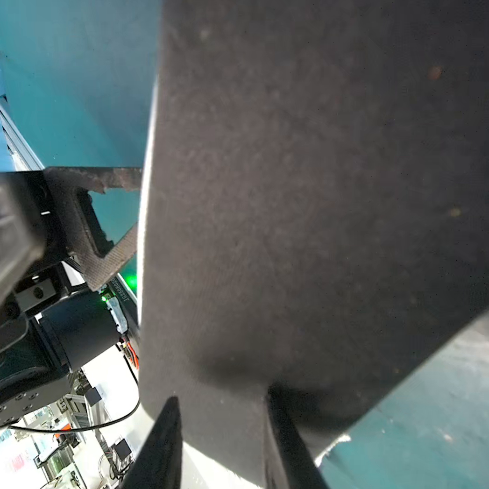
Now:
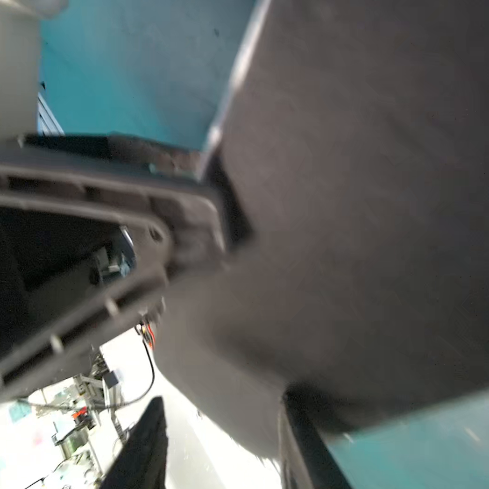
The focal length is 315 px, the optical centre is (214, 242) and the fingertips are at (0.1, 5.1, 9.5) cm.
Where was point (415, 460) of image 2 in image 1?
[395, 462]
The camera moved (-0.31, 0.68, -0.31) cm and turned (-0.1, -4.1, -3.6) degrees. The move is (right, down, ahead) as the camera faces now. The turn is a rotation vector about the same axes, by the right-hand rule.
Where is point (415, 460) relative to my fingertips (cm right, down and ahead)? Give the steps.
Same point in image 1: (395, 462)
Lens distortion: small
With the camera's turn undone = (395, 462) rotated by (0.1, 4.1, 3.6) degrees = (411, 483)
Parallax in y = 483 - 460 = 23 px
Pixels from centre = 483 - 242 = 241 px
Depth = (focal length * move down - pixels from centre * move ahead) / parallax = (315 * 0.68 - 241 * (-0.31)) / 23 = (214.2 - (-74.71)) / 23 = 288.91 / 23 = 12.6 cm
Right of the camera: about 8.1 cm
Down from the camera: about 8.2 cm
From the fingertips = (right, down, depth) - fingertips = (8.1, 8.2, 12.6) - (0.1, 5.1, 9.5) = (8.0, 3.1, 3.1) cm
Would closing now pinch that exact spot? no
